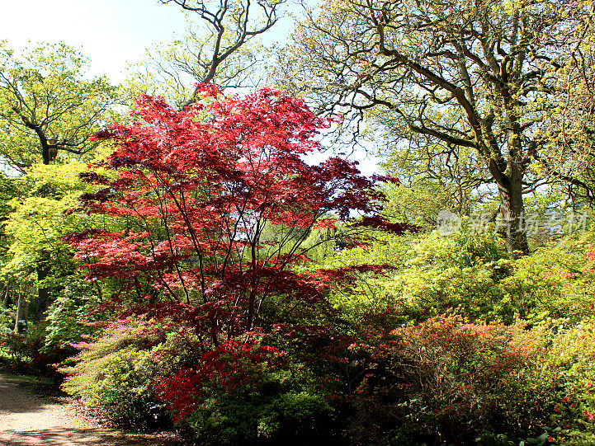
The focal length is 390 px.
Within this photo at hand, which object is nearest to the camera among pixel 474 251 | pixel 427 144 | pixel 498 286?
pixel 498 286

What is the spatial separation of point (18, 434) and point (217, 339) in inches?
115

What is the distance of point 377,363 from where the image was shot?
529 centimetres

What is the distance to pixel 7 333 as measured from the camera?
1317 centimetres

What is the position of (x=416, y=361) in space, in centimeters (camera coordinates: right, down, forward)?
(127, 148, 416)

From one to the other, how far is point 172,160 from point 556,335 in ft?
17.5

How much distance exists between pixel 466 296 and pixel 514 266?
4.44 ft

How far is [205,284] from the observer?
5626mm

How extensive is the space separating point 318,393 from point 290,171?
2921mm

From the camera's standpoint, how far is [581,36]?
6164 millimetres

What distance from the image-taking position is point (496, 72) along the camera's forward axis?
10.1m

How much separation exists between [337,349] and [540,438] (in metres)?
2.29

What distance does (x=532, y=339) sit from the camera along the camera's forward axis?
426cm

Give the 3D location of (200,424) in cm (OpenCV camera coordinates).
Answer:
(-111, 230, 438)

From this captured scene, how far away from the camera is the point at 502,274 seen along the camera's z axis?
710cm

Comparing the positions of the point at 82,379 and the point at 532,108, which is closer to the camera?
the point at 82,379

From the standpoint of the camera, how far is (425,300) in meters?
6.38

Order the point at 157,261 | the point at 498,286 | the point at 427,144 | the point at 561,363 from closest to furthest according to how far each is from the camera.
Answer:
1. the point at 561,363
2. the point at 157,261
3. the point at 498,286
4. the point at 427,144

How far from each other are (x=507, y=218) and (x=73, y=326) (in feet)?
36.7

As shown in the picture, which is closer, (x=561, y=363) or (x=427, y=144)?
(x=561, y=363)

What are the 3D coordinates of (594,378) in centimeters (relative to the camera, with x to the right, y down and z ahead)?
(277, 145, 367)

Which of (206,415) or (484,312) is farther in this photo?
(484,312)

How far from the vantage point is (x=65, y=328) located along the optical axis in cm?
919
